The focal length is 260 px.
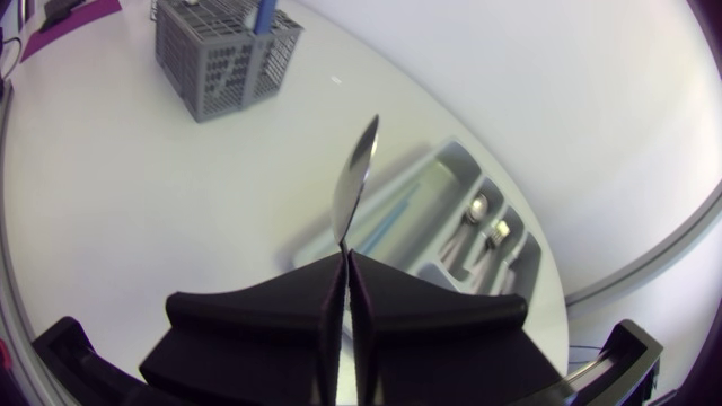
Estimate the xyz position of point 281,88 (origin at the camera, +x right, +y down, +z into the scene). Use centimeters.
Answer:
(-11.2, -16.5, 38.3)

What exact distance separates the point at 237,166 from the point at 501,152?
64.0 cm

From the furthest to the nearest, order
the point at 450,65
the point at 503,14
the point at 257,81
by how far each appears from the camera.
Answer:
the point at 450,65
the point at 503,14
the point at 257,81

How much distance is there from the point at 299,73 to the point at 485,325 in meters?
0.47

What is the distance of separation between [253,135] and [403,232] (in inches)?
9.10

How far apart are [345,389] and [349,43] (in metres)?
0.71

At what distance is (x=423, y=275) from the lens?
0.886 ft

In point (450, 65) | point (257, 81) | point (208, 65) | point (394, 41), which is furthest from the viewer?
point (394, 41)

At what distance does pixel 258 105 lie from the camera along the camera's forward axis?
34.2 cm

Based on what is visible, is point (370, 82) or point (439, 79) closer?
point (370, 82)

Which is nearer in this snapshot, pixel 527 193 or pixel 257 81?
pixel 257 81

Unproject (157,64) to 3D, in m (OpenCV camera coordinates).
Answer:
(-0.321, -0.208, 0.298)

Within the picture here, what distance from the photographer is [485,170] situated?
0.41 m

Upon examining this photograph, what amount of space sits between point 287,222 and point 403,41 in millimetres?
592

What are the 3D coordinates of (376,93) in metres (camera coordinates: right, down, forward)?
(0.053, -0.199, 0.500)

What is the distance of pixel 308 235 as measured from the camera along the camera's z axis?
0.27m

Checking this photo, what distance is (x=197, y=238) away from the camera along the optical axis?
0.21 metres

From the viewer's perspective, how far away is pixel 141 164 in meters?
0.22

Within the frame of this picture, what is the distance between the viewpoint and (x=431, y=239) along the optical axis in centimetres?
28.6

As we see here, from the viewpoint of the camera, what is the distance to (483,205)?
403mm

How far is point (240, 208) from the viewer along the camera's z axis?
25.2cm

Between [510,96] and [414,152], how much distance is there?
0.34 metres

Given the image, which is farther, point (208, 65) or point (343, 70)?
point (343, 70)
